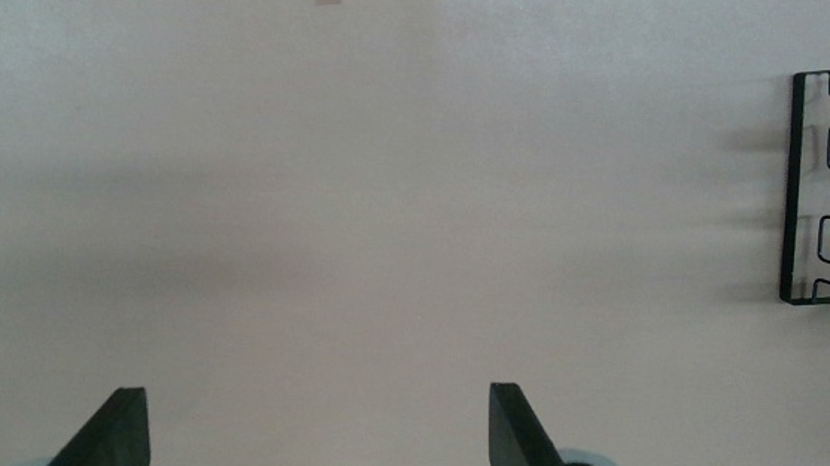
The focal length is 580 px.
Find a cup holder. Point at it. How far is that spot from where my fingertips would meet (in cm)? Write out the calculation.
Where the fingertips would meet: at (321, 395), depth ~ 16.4 cm
Cup holder: at (806, 186), depth ~ 55.0 cm
Ahead = object depth - fingertip depth = 55.0 - 16.4 = 38.6 cm
Right of the fingertips ~ 44.2 cm
Down from the fingertips ~ -5.3 cm
Total distance = sqrt(ahead**2 + right**2 + down**2) = sqrt(38.6**2 + 44.2**2 + (-5.3)**2) = 58.9 cm
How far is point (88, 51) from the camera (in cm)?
52.0
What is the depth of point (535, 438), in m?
0.119
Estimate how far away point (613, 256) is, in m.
0.558
